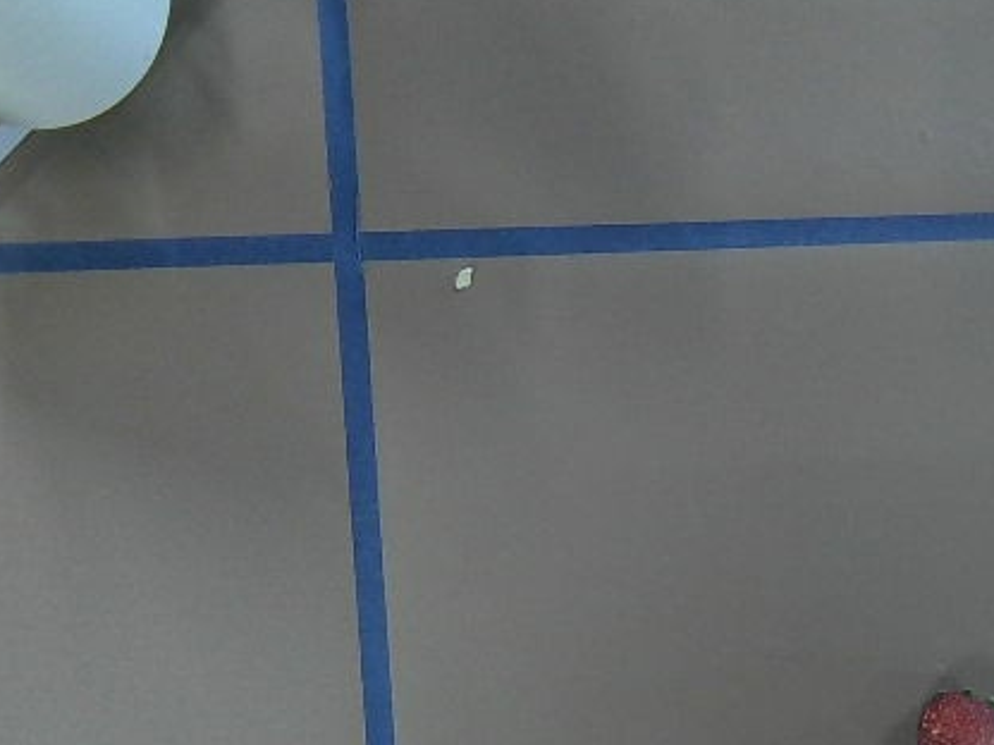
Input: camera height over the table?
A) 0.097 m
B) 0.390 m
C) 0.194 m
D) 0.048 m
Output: B
